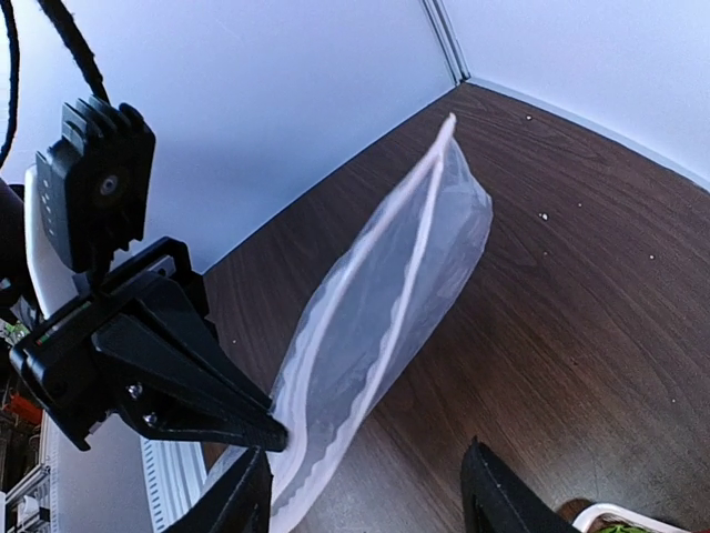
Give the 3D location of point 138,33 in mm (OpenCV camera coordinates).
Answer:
(-341, -353, 432)

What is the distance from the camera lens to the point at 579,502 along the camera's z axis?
0.747 feet

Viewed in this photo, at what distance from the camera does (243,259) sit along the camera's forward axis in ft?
2.079

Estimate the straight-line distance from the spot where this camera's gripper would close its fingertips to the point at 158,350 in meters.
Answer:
0.085

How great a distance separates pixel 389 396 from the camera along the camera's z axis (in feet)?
1.210

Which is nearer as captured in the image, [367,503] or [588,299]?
[367,503]

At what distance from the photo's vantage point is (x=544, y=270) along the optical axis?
14.62 inches

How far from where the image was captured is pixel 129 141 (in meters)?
0.094

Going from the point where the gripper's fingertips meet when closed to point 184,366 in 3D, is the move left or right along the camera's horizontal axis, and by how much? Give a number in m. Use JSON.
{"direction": "left", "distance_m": 0.065}

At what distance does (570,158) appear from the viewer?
17.41 inches

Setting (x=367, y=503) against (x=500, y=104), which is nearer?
(x=367, y=503)

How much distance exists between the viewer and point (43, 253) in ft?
0.349

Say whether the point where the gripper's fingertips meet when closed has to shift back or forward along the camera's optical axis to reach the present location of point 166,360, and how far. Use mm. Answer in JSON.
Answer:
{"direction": "forward", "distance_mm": 30}

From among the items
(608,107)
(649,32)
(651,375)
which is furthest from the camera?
(608,107)

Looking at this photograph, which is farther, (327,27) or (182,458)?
(327,27)

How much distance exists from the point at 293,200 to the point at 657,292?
2.058ft

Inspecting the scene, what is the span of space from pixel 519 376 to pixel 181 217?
604 mm

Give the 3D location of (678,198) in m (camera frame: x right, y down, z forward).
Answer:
(0.377, -0.078, 0.330)

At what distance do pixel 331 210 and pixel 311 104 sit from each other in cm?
20.9

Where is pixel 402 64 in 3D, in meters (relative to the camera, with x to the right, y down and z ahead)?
(0.082, -0.391, 0.667)

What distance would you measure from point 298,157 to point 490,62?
406 mm

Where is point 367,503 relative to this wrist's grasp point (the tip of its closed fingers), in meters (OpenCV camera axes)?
(0.005, 0.172, 0.215)

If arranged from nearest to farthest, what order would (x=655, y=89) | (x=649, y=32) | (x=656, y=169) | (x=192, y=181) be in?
(x=649, y=32) → (x=655, y=89) → (x=656, y=169) → (x=192, y=181)

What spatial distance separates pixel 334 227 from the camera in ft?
1.875

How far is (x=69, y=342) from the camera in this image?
110mm

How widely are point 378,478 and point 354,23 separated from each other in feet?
2.255

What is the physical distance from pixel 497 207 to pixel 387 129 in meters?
0.367
